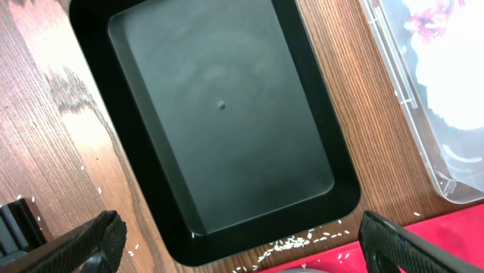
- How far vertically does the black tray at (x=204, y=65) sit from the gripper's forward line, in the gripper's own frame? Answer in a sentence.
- Go 2.7 centimeters up.
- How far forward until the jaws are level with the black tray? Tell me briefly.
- 18.8 centimeters in the pointing direction.
